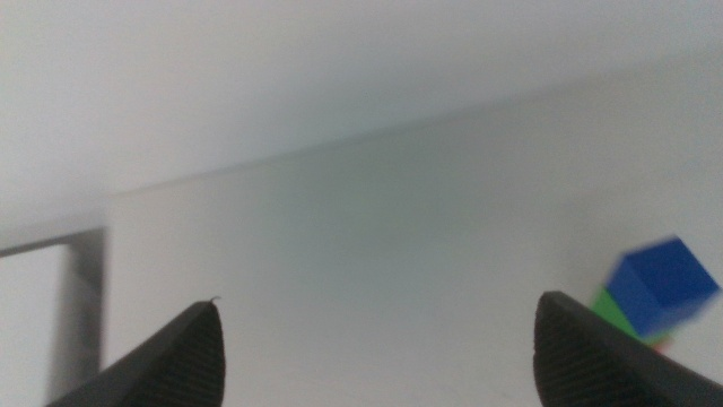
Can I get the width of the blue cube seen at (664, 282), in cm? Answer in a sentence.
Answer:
The true width of the blue cube seen at (664, 282) is 6.6cm.
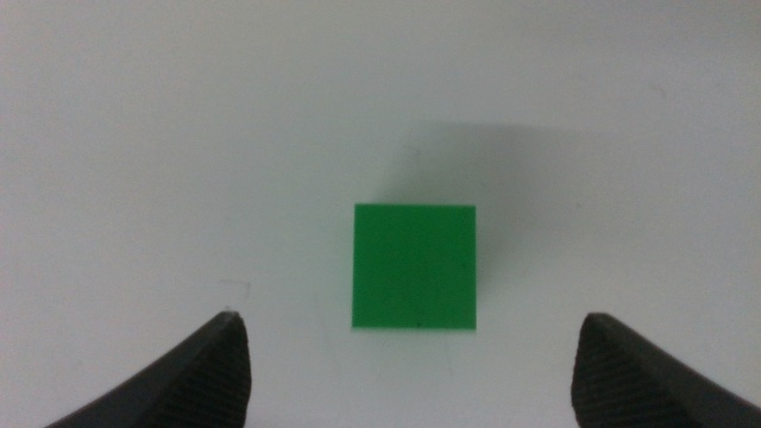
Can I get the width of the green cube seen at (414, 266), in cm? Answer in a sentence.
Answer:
The true width of the green cube seen at (414, 266) is 4.9cm.
